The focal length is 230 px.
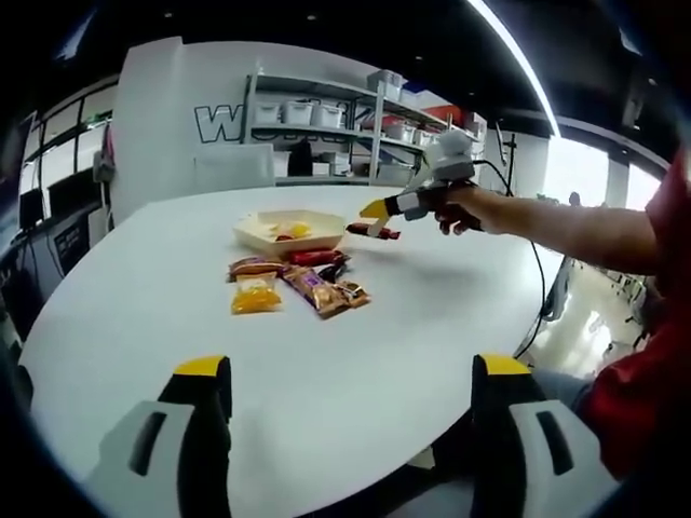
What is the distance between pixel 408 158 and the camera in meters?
3.25

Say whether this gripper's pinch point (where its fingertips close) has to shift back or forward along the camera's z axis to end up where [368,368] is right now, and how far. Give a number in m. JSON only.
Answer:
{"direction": "forward", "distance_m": 0.048}

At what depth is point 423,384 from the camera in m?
0.16

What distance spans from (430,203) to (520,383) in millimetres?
270

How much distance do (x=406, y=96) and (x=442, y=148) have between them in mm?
3158

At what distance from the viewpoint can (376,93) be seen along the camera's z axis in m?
2.29

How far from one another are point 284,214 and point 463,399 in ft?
1.54

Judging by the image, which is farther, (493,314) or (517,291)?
(517,291)

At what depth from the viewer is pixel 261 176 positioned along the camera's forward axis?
3.622 feet

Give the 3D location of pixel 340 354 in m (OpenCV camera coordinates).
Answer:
(-0.008, 0.082, 0.185)

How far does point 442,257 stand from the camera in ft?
1.34

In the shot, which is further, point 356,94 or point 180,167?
point 356,94

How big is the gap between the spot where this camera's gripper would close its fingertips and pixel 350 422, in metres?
0.06

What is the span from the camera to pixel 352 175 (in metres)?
2.75

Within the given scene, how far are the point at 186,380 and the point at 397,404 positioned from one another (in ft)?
0.45

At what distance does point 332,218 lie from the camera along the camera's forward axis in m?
0.48

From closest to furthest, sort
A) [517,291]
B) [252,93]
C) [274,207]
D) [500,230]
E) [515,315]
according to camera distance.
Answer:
[515,315]
[500,230]
[517,291]
[274,207]
[252,93]

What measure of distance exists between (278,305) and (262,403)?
4.70 inches

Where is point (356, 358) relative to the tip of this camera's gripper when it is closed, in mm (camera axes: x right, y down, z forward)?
(8, 34, 57)

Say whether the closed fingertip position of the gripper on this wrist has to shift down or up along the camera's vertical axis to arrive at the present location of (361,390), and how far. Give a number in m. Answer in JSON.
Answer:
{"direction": "down", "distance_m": 0.048}

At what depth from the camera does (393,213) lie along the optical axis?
326mm

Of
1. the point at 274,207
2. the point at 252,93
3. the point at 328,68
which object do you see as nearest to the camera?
the point at 274,207

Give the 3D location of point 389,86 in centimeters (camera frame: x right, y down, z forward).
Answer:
(50.3, -223.1, 230.0)

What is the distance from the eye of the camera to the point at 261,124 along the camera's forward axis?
1.75 m

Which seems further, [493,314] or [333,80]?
[333,80]

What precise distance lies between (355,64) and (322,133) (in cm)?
136.9

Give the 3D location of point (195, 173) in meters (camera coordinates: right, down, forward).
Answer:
(-0.797, -0.446, 0.921)
